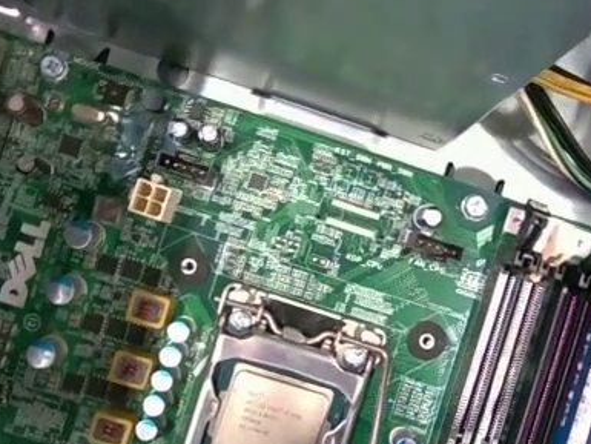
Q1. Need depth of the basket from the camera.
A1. This photo doesn't show any basket.

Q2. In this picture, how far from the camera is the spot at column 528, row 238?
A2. About 0.173 meters from the camera.

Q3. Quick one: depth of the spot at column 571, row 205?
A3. It's about 0.191 meters away.

